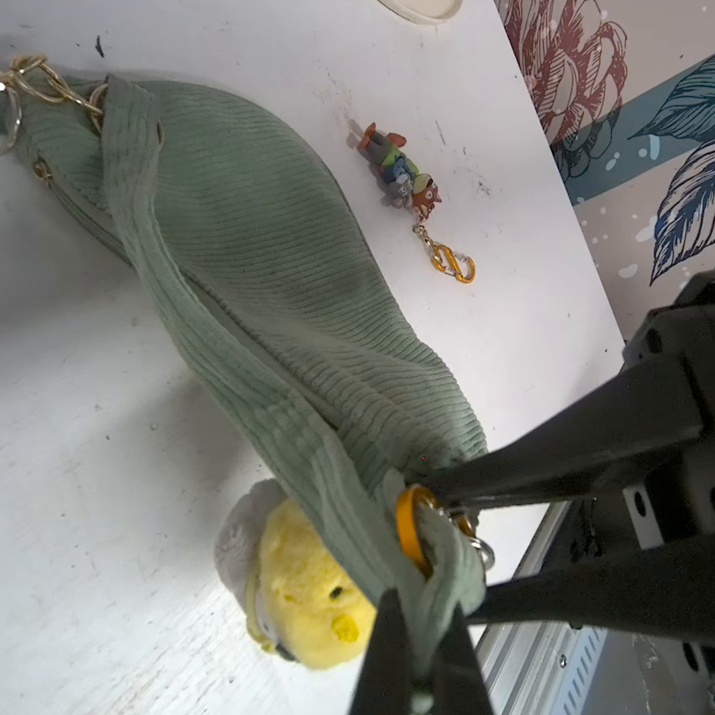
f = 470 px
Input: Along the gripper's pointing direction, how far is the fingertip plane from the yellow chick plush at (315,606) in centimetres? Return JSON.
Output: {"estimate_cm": 2.9}
